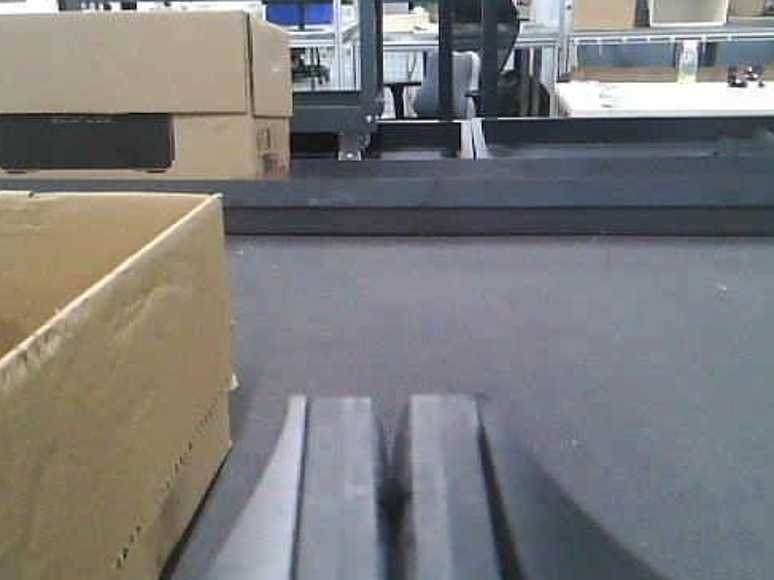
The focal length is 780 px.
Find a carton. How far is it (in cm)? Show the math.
Pixel: (177, 94)
Edges: (95, 13), (95, 177)
Size in the image = 177 - 13 = 164 px
Real size ≈ 22.1 cm
Depth = focal length × real size / size in the image = 780 × 22.1 / 164 = 105.1 cm
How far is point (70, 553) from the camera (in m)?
0.34
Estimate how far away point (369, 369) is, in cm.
69.9
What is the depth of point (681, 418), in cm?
60.6
